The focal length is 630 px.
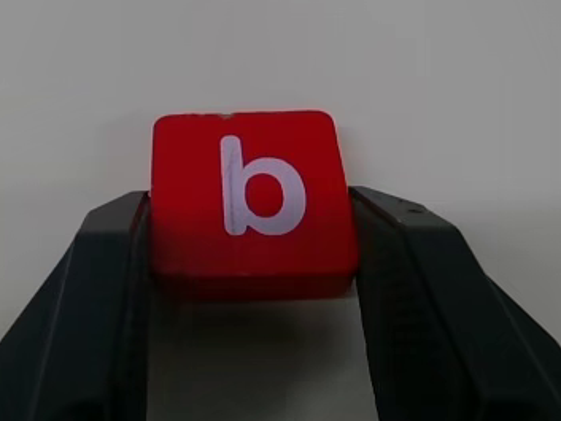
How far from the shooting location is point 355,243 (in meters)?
0.10

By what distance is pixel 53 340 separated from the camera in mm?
62

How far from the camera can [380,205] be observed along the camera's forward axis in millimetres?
91

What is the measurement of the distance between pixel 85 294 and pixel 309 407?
2.00 inches

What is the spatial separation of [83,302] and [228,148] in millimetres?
40

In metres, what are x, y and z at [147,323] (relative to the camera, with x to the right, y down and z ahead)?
(-0.017, 0.014, 0.081)

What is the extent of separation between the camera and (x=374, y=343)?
8.9 cm

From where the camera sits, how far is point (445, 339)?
0.07 meters

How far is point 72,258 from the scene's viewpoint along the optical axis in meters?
0.07

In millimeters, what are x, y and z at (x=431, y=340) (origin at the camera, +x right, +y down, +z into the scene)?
(16, 14, 71)

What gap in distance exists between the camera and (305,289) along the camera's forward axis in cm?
9.6

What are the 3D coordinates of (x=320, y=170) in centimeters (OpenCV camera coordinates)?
(0.6, -0.6, 9.9)

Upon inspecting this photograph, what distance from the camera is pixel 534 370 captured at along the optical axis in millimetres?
68

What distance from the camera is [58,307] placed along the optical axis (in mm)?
66
